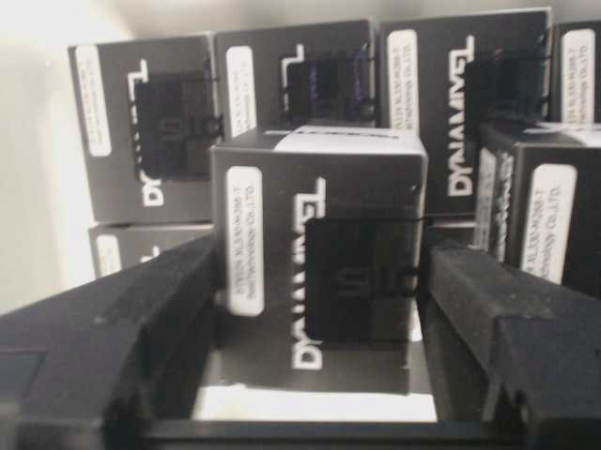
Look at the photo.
> What's the distance to the box at (319, 179) from the camera position?
13.4 centimeters.
> What's the distance to the point at (356, 364) from the camera position?
14.4 centimeters.
> What's the distance to the point at (587, 434) from the camera position?
6.8 centimeters.
> What's the distance to the point at (253, 233) from the camera position?
13.9 centimeters.
